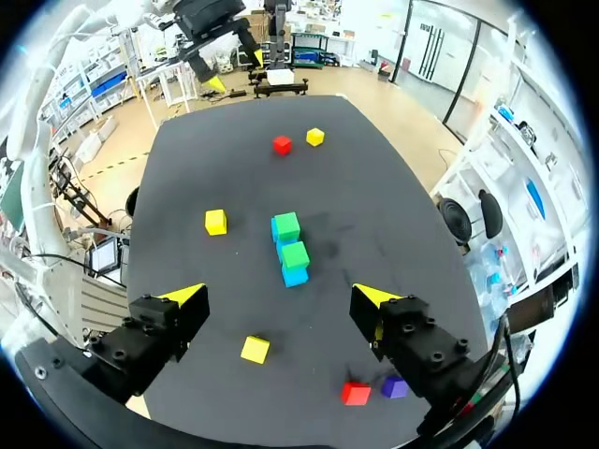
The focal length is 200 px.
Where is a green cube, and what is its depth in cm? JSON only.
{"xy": [294, 254], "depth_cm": 25.0}
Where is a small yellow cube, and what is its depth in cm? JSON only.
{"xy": [314, 137], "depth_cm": 44.2}
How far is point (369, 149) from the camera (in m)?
0.466
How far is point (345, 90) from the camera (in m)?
2.407
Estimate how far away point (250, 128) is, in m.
0.495
